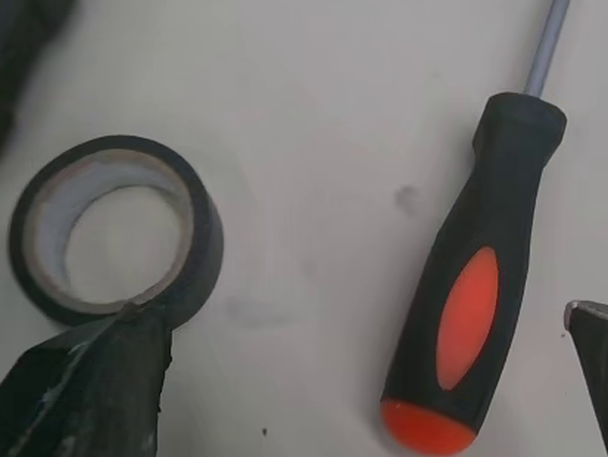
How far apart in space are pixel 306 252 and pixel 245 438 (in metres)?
0.05

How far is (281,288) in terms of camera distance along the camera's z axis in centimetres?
14.6

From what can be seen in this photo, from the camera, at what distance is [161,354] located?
9.8cm

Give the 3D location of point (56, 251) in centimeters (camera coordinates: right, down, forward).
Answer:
(-6.2, 0.6, 14.9)

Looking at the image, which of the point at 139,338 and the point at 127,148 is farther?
the point at 127,148

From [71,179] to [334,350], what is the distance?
0.08 meters

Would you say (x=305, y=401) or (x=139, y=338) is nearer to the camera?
(x=139, y=338)

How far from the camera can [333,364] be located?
0.14 metres

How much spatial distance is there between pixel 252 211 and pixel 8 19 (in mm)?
75

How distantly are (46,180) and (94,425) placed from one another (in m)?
0.10

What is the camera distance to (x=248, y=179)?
0.16 m

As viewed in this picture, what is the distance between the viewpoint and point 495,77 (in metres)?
0.16

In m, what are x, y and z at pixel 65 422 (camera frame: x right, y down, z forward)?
(-0.025, 0.021, 0.061)

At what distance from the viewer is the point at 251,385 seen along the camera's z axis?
0.14 metres

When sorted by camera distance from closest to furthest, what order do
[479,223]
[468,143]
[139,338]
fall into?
[139,338], [479,223], [468,143]

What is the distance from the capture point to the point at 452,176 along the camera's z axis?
0.15 meters

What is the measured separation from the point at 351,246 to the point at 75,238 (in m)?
0.07

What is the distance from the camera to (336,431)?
0.432 feet

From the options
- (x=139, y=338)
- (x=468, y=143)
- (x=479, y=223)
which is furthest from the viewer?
(x=468, y=143)

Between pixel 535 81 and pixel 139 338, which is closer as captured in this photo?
pixel 139 338

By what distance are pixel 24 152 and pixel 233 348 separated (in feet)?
0.27

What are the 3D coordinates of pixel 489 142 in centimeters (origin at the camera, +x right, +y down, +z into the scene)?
(4.6, -2.1, 14.2)

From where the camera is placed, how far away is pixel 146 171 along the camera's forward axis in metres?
0.15
